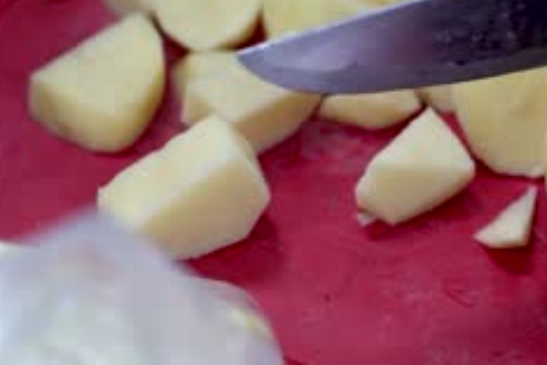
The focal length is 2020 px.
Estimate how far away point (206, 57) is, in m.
0.775
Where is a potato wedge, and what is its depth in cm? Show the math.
Position in the image: (190, 193)
Opposite edges: (106, 214), (260, 174)
Apparent size = √((260 - 106)² + (214 - 174)²) = 159 px
Real size ≈ 5.5 cm
Depth = focal length × real size / apparent size = 2020 × 5.5 / 159 = 69.9 cm
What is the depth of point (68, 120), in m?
0.752
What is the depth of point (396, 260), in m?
0.712
